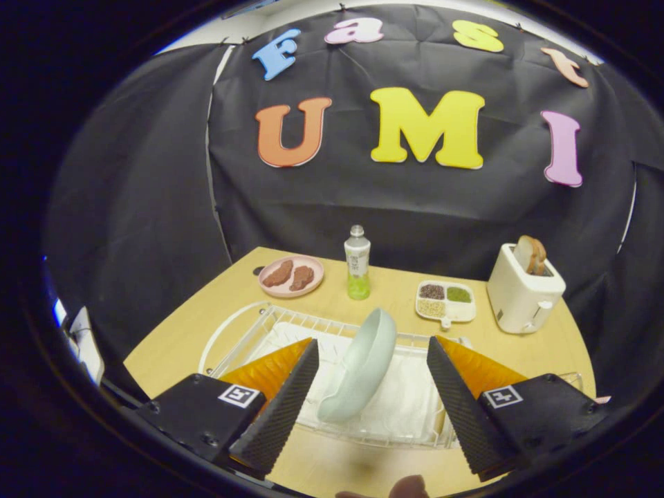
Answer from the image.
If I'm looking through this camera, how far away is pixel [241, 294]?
Approx. 61.7 cm

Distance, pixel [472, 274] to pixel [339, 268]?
Approx. 48.5 cm

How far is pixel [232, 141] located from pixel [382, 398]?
Approx. 109.0 cm

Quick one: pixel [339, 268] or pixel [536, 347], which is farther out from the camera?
Pixel [339, 268]

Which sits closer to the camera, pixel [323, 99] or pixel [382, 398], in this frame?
Pixel [382, 398]

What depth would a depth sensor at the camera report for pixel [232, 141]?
Approx. 78.2 cm

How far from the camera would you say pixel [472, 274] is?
Approx. 68.6 cm

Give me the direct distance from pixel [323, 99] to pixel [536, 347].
Approx. 104.9 cm

